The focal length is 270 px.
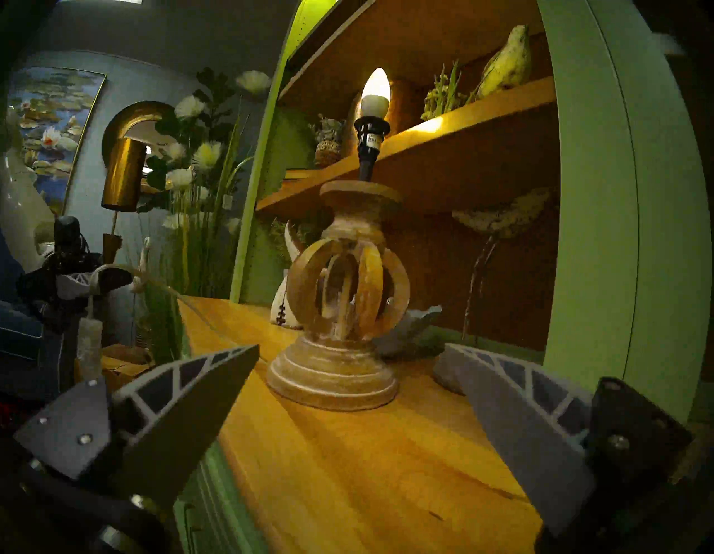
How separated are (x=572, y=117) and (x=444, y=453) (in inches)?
10.54

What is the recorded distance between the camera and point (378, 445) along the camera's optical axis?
19.3cm

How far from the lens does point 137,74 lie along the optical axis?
67.91 inches

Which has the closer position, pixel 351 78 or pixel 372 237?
pixel 372 237

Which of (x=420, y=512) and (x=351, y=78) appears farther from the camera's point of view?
(x=351, y=78)

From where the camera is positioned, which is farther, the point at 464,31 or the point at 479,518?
the point at 464,31

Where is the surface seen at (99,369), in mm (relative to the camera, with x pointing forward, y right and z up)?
(216, -242, -91)

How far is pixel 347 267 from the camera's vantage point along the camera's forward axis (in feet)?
0.938

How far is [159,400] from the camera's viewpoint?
6.6 cm

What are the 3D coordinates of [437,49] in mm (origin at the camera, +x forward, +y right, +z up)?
(558, 200, 528)

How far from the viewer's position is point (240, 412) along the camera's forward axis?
0.208 m

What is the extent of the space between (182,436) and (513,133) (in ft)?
1.124

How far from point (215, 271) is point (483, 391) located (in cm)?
131.5

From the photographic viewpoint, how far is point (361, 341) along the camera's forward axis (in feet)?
0.922

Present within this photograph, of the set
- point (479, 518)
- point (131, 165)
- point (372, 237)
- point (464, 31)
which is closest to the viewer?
point (479, 518)

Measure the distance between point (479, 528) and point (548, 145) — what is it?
1.112 ft

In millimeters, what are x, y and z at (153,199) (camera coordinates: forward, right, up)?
(1751, -1399, 530)

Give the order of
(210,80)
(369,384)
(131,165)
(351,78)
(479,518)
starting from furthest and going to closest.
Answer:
1. (210,80)
2. (131,165)
3. (351,78)
4. (369,384)
5. (479,518)

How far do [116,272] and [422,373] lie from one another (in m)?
0.437

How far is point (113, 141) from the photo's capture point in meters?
1.660

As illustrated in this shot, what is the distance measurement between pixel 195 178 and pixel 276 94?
53.9 centimetres

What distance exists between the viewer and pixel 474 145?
295 millimetres

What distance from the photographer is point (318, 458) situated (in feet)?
0.549
